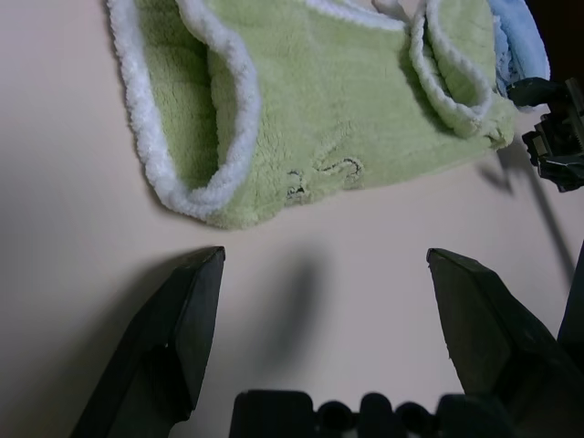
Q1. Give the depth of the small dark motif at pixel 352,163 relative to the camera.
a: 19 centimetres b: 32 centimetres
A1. a: 19 centimetres

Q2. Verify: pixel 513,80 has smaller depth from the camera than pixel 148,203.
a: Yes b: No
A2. b: No

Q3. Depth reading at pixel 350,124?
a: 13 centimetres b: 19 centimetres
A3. b: 19 centimetres

